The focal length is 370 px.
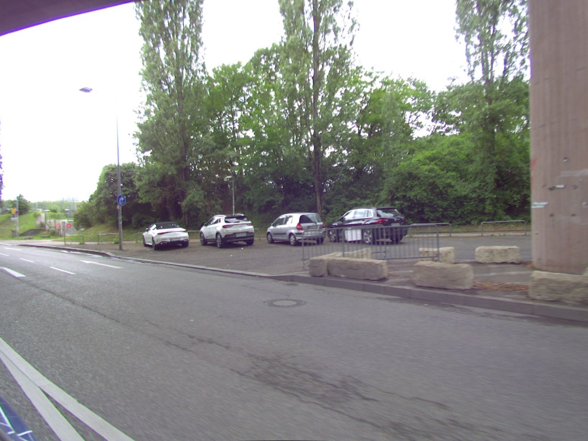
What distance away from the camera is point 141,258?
688 inches

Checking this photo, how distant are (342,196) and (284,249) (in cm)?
1321

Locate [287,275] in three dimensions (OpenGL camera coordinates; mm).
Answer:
(-186, -1452, -9970)

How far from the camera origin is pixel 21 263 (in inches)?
616

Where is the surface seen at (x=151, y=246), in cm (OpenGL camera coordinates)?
(-803, -140, -2046)

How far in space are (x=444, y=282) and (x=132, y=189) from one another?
29514 mm

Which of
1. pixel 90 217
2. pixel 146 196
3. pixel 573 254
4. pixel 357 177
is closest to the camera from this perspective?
pixel 573 254

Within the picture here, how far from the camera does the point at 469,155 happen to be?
27128mm

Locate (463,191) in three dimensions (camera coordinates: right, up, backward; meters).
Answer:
(10.68, 1.80, -23.41)

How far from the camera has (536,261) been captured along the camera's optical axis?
9.79m

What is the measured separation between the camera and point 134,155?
29.2m

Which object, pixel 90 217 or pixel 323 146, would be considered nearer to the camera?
pixel 323 146

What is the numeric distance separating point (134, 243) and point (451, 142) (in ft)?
80.6

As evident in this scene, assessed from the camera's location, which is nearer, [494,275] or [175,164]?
[494,275]

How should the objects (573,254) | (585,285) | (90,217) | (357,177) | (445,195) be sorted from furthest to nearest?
1. (90,217)
2. (357,177)
3. (445,195)
4. (573,254)
5. (585,285)

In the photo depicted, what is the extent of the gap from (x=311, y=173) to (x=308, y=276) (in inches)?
702

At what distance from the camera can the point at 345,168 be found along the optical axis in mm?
30434

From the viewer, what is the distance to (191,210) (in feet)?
95.1

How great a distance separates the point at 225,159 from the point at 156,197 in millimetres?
6203

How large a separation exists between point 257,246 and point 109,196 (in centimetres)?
1807

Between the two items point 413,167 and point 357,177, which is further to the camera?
point 357,177

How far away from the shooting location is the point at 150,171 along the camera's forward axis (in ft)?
93.9

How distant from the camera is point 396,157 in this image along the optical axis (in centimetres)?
2524
